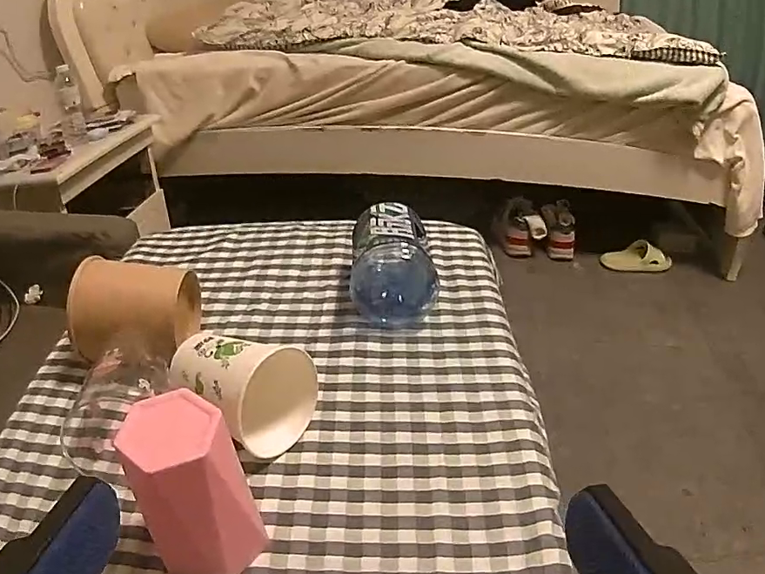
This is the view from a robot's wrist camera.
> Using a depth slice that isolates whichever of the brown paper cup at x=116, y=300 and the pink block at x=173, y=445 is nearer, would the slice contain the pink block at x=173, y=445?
yes
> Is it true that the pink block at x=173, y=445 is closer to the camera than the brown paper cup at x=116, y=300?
yes
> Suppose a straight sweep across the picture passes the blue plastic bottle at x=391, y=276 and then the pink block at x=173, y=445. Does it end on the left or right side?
left
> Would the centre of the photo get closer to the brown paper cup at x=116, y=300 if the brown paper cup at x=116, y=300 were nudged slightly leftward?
no
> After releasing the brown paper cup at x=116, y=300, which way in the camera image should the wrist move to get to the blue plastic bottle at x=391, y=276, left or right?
right
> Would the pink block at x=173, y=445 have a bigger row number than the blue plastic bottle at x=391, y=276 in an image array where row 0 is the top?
yes
